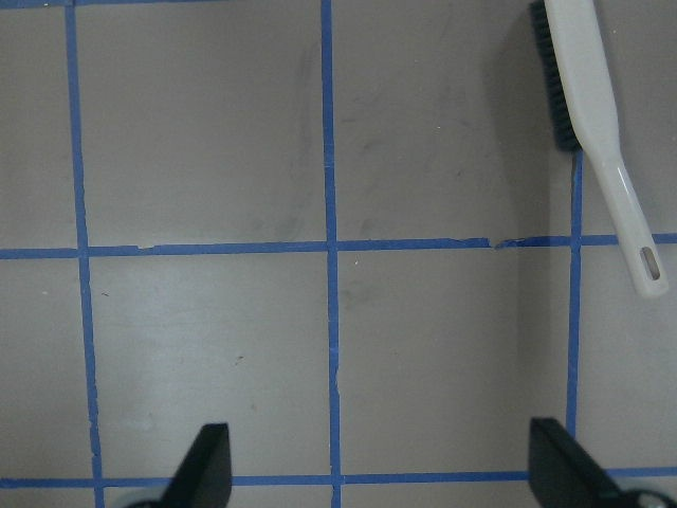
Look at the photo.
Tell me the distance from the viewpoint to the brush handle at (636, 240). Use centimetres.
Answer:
40cm
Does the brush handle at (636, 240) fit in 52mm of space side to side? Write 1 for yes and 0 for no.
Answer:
1
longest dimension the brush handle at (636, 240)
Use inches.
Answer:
5in
